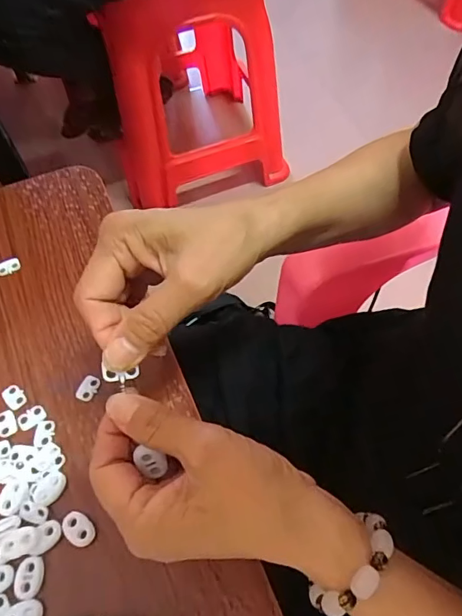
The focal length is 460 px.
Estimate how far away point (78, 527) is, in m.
0.292
